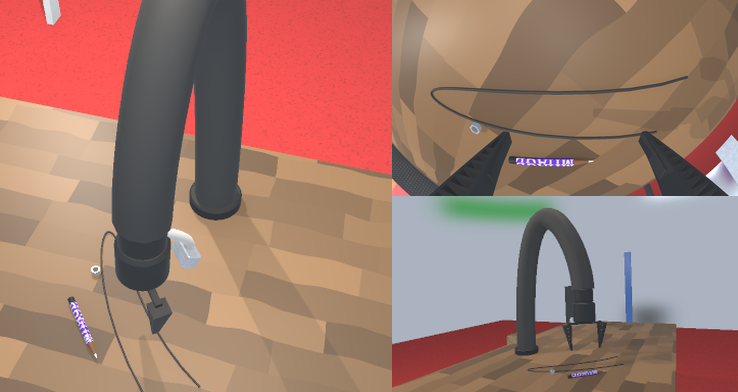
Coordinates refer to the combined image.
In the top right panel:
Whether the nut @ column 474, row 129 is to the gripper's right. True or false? false
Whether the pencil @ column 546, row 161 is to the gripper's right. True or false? false
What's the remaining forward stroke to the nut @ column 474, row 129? 4.8 cm
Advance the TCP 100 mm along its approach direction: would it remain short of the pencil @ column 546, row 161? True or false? false
